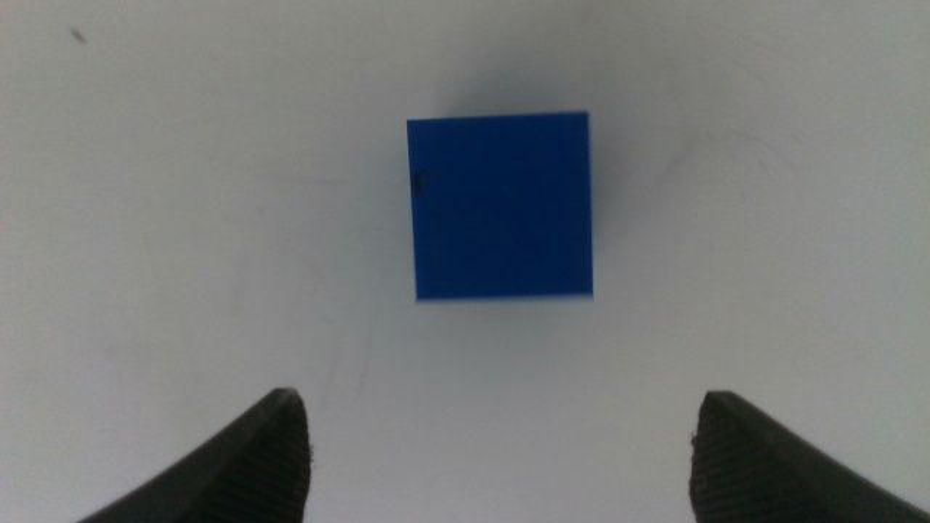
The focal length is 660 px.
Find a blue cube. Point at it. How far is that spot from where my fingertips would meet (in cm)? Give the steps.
Where the fingertips would meet: at (495, 442), depth ≈ 11.9 cm
Blue cube: at (499, 166), depth ≈ 17.7 cm
Forward = object depth - fingertip depth = 17.7 - 11.9 = 5.8 cm
Right of the fingertips ≈ 0.4 cm
Down from the fingertips ≈ -5.9 cm
Distance = √(forward² + right² + down²) = √(5.8² + 0.4² + (-5.9)²) = 8.3 cm
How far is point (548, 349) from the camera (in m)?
0.235
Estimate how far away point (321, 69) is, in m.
0.228
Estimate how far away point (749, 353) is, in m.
0.230
